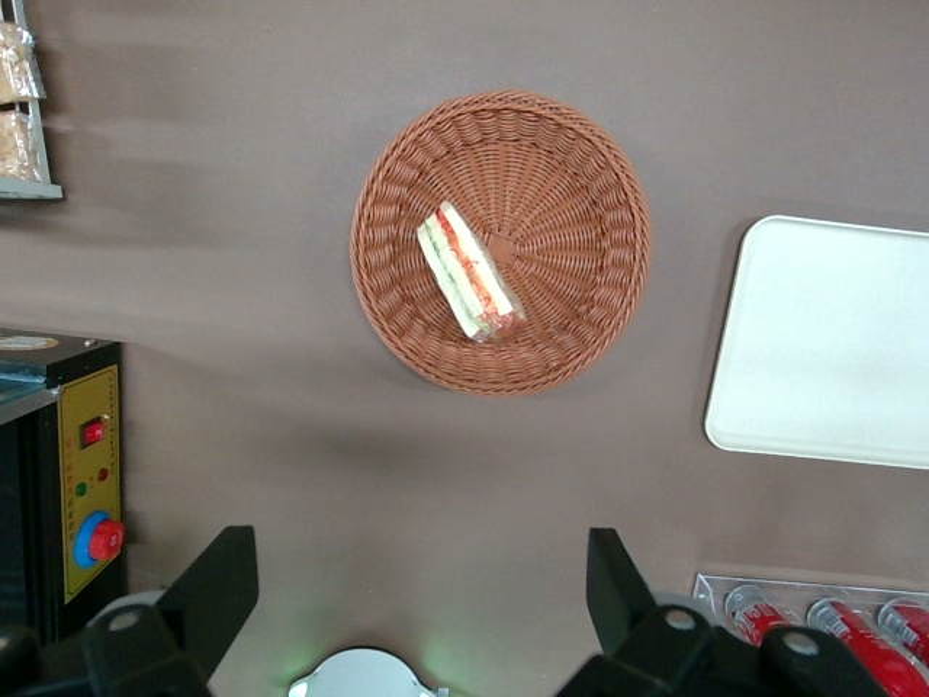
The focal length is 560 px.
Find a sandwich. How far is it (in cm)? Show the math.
Location: (468, 275)
Edges: (440, 288), (491, 258)
Span in the image = sqrt((491 - 440)^2 + (288 - 258)^2) = 59 px
Actual span: about 5.5 cm
Distance from the camera = focal length * actual span / span in the image = 560 * 5.5 / 59 = 52.2 cm
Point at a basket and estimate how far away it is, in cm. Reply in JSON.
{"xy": [581, 311], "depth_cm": 60.0}
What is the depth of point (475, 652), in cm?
71.3
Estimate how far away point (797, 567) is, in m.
0.694
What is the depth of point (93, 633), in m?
0.101
